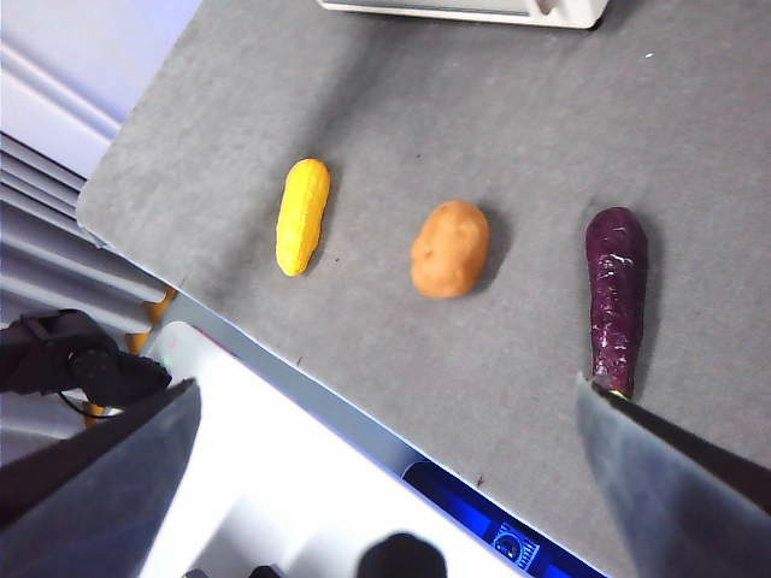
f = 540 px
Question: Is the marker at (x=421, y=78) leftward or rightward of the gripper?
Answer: no marker in view

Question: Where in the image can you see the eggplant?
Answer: (x=617, y=295)

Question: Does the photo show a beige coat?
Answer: no

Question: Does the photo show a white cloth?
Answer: no

